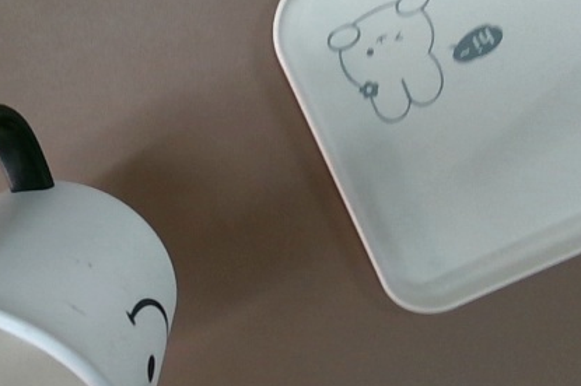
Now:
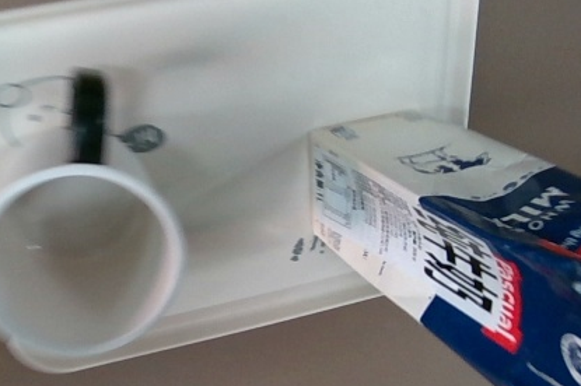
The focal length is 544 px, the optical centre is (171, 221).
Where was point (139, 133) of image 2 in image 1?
[474, 37]
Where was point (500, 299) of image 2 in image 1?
out of view
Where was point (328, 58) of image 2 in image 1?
out of view
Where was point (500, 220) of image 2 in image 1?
out of view
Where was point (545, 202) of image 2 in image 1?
out of view
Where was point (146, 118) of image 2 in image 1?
[479, 19]
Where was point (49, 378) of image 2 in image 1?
[422, 325]
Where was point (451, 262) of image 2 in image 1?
out of view
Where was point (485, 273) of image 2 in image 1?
out of view
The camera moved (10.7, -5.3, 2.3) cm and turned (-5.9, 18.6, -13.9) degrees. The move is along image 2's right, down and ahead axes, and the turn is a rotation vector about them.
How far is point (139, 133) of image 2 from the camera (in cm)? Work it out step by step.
Match in image 1: (474, 37)
Lens distortion: small
Without the rotation = (474, 37) rotated by (5.9, -18.6, 13.9) degrees = (316, 52)
Shift in x = 316 - 139 = 177 px
Pixels from centre = 316 - 171 = 145 px
Depth = (focal length * move right - pixels from centre * move ahead) / shift = (544 * 10.7 - 145 * 2.3) / 177 = (5820.8 - 333.5) / 177 = 5487.3 / 177 = 31.0 cm
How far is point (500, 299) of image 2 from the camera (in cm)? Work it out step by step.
Match in image 1: out of view, so can't triangulate
Estimated depth: about 21.6 cm
